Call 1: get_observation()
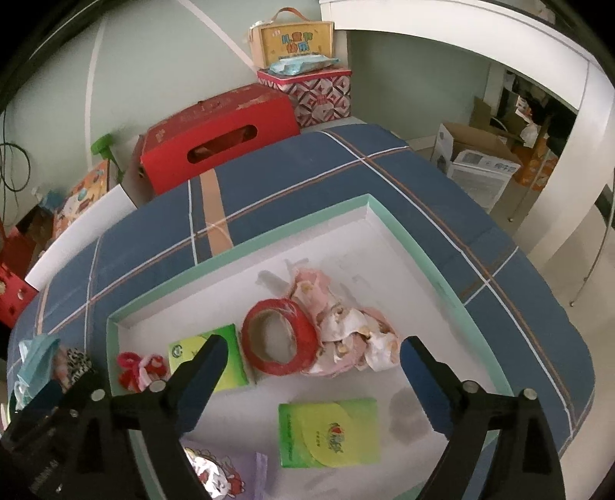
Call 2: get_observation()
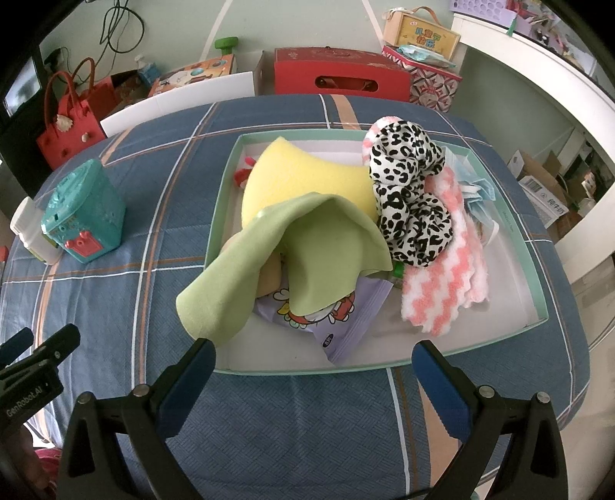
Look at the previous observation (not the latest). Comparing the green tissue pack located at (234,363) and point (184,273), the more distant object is point (184,273).
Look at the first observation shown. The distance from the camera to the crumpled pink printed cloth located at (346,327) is 0.149 metres.
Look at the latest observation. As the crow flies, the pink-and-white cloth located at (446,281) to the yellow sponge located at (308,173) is 0.119 metres.
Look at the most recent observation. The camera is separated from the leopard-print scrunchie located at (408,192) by 0.129 metres.
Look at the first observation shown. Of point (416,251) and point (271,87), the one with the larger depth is point (271,87).
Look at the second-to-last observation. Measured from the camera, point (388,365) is 0.143 metres away.
